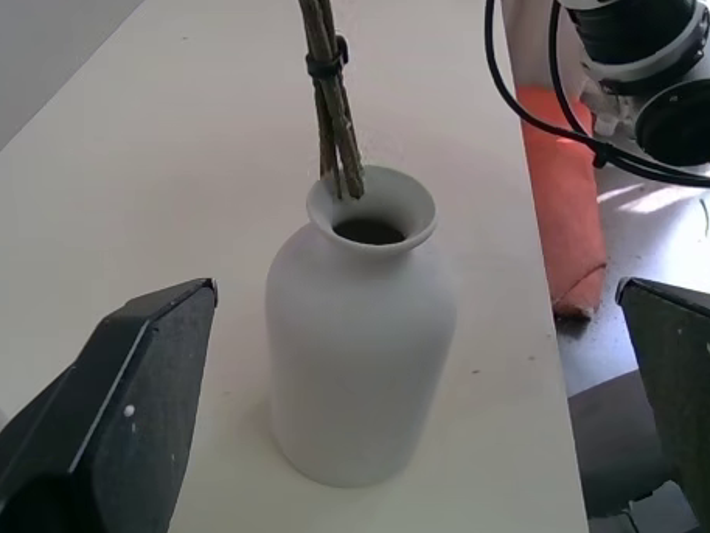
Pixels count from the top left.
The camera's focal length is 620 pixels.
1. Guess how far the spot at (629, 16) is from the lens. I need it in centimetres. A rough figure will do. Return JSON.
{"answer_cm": 30}
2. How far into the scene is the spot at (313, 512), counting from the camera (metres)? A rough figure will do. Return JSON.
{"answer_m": 0.26}
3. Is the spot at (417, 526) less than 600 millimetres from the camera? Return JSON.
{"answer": true}
